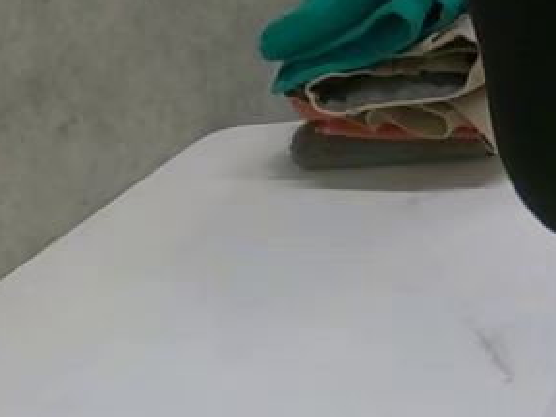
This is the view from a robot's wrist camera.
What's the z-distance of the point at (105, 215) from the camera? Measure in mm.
846 mm

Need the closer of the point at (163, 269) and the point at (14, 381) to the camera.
the point at (14, 381)

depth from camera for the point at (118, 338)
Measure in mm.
574 mm

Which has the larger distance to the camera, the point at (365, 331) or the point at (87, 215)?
the point at (87, 215)

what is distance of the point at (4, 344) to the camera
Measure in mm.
618 mm

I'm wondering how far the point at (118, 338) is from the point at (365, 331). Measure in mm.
190 mm

